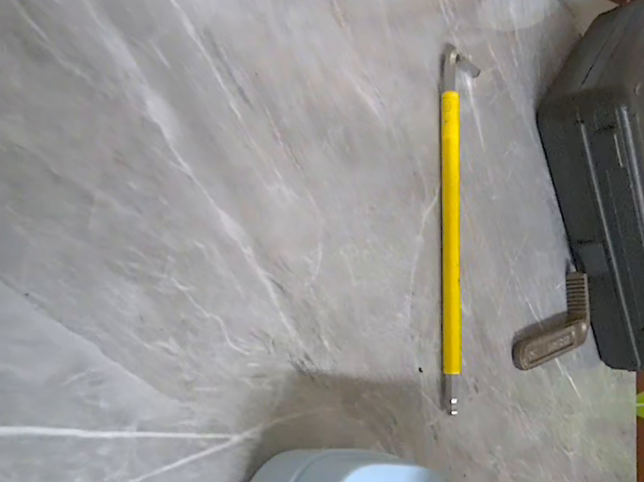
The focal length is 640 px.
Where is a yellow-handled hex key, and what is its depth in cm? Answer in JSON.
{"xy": [456, 62], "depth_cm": 34.9}
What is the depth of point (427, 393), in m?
0.323
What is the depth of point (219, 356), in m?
0.215
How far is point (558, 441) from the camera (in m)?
0.467
